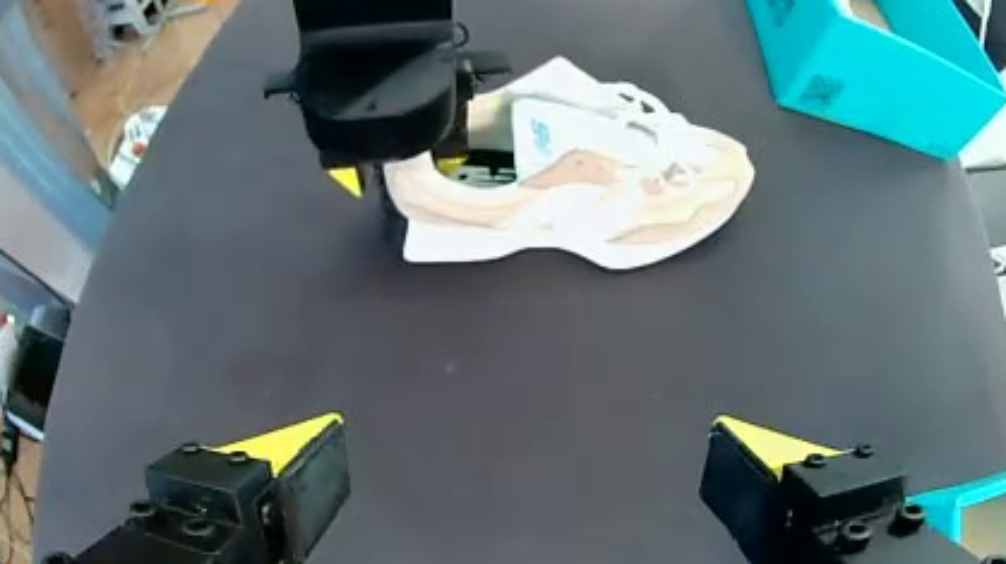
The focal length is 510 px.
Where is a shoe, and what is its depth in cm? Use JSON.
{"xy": [582, 166], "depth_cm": 30.2}
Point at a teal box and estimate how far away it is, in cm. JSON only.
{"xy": [918, 85], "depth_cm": 41.4}
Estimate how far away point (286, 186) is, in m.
0.39
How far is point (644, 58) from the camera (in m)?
0.50
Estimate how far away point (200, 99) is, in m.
0.43
